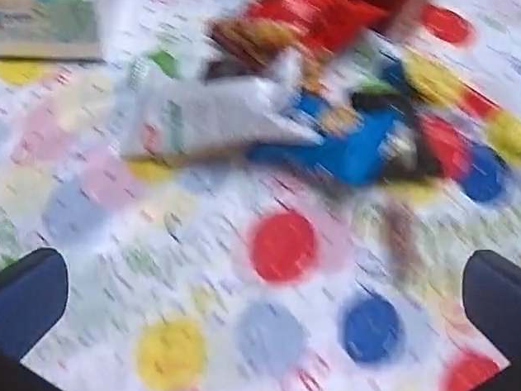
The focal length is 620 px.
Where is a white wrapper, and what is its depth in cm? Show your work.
Position in the image: (178, 121)
Opposite edges: (131, 117), (296, 98)
Apparent size = sqrt((296 - 131)^2 + (117 - 98)^2) = 166 px
True size ≈ 11.1 cm
Depth = focal length * true size / apparent size = 620 * 11.1 / 166 = 41.5 cm
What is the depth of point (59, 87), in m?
0.431
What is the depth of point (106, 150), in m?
0.402
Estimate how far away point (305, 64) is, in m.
0.419
